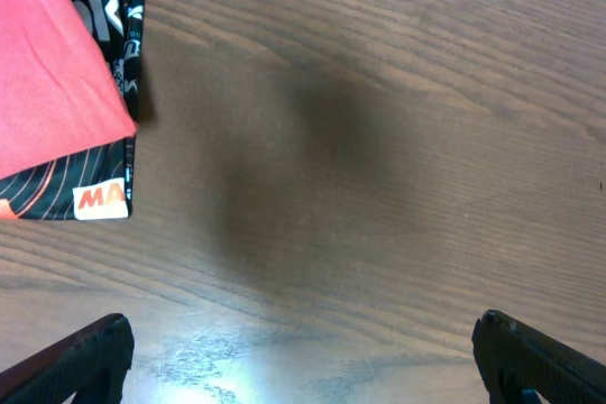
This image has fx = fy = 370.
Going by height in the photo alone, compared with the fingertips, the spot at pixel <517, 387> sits lower.
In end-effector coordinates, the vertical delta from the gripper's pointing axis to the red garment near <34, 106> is 1.4 in up.
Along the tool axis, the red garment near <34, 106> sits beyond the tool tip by 4.6 in.
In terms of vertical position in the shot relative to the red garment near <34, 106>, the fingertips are further down.
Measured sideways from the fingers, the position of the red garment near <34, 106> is 5.4 in left.
